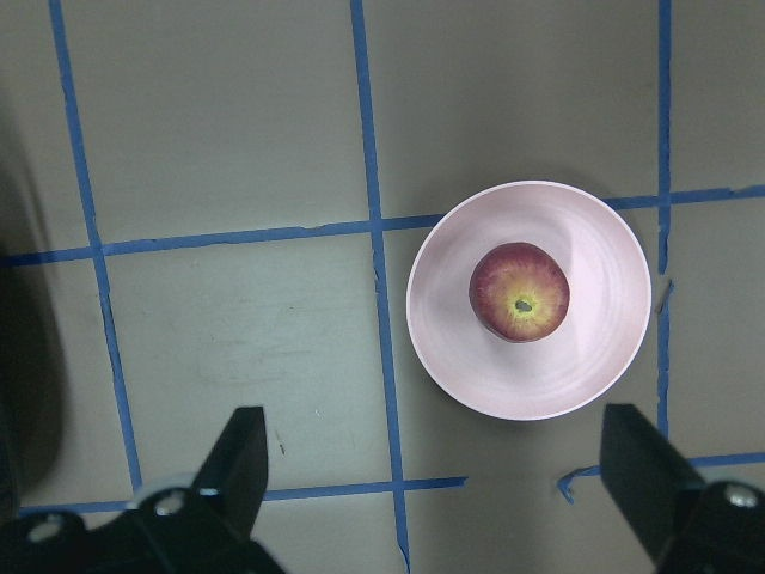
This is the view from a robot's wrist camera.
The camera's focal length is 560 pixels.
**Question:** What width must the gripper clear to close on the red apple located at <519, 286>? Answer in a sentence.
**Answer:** The estimated width of the red apple located at <519, 286> is 75 mm.

